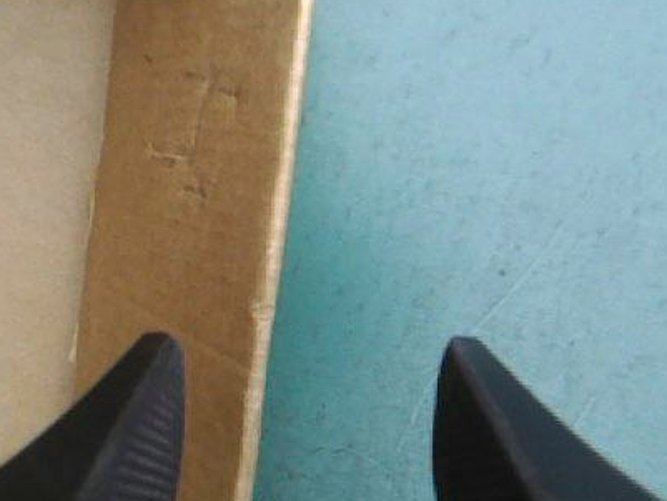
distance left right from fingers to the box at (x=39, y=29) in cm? 8.4 centimetres left
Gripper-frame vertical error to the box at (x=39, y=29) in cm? 2.6 centimetres up
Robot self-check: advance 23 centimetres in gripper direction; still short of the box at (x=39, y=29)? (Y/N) N
